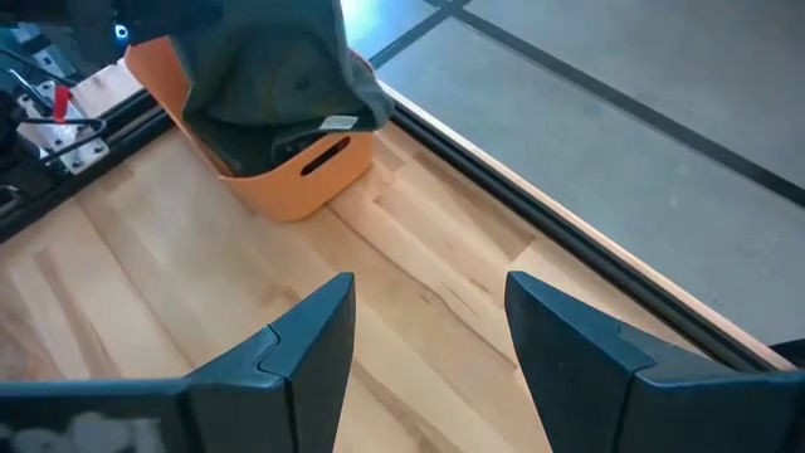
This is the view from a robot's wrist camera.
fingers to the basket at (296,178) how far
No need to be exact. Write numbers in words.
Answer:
thirty-two centimetres
